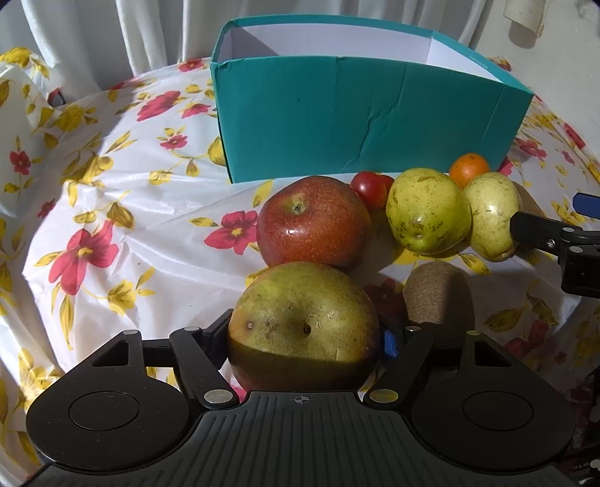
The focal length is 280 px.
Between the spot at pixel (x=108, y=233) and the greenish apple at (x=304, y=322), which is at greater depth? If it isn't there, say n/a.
spot at pixel (x=108, y=233)
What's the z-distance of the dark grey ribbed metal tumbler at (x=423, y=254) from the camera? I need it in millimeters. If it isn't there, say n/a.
n/a
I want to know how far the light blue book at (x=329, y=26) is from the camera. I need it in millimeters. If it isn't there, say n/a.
n/a
